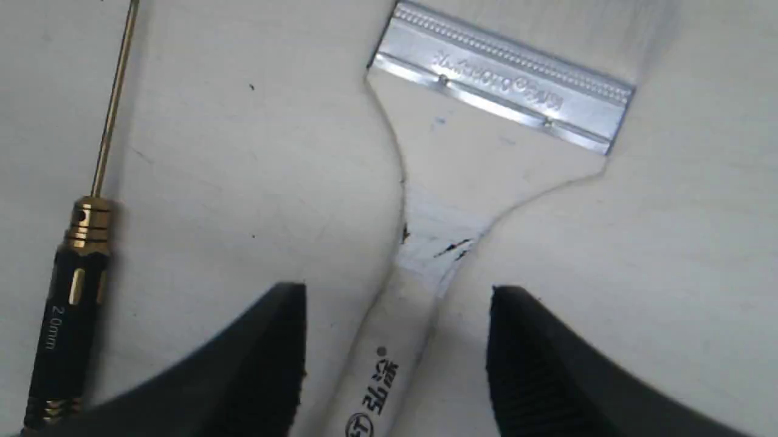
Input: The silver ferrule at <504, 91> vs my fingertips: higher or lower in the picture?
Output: higher
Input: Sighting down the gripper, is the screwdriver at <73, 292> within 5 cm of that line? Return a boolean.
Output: false
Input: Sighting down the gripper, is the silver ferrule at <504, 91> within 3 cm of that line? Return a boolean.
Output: false
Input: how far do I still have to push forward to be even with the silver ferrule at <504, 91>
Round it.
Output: 4 in
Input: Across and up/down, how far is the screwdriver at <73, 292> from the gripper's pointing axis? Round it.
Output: left: 4 in, then down: 1 in
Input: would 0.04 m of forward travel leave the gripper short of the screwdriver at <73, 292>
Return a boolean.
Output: true
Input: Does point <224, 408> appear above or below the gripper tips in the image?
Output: below
